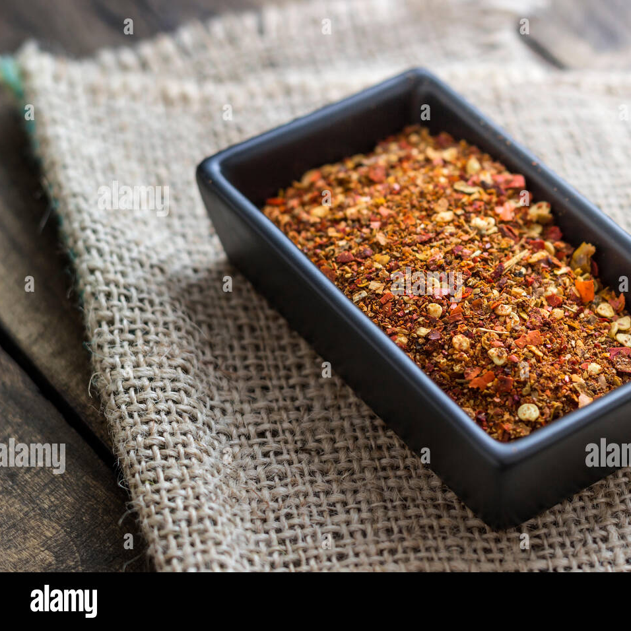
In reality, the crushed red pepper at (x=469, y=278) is 4 cm wide.
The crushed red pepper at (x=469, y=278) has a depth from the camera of 24 cm.
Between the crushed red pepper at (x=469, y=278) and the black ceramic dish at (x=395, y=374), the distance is 3 cm.
